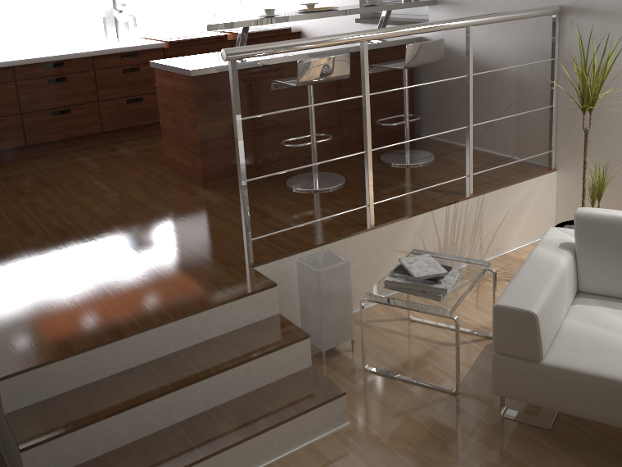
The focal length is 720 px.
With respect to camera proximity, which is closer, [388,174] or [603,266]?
[603,266]

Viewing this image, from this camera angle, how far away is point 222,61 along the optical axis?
4652 millimetres

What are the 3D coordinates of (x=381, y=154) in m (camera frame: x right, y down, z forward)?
(0.52, -0.58, 5.23)

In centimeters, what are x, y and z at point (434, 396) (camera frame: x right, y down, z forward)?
(54, 70, 322)

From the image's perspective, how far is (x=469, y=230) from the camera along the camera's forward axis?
4.33 m

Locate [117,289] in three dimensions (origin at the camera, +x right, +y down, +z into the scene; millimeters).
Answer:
(-891, 253, 3349)

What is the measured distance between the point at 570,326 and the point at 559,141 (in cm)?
200

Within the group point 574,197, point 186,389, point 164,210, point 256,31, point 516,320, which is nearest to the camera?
point 516,320

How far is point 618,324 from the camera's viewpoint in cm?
290

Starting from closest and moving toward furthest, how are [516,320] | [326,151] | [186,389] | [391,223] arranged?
[516,320], [186,389], [391,223], [326,151]

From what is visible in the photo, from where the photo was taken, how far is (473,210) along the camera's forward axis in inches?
170

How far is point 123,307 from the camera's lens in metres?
3.18

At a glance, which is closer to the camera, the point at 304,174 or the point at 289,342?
the point at 289,342

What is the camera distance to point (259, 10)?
23.3 ft

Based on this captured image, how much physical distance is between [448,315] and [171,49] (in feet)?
13.0

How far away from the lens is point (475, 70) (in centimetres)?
501

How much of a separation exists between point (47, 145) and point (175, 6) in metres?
1.88

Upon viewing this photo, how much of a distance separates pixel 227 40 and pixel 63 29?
141 cm

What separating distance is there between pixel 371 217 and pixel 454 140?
178cm

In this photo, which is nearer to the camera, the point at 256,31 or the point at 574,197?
the point at 574,197

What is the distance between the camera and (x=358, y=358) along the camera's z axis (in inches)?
140

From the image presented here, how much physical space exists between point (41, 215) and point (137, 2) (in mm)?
2829

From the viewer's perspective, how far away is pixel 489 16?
397cm
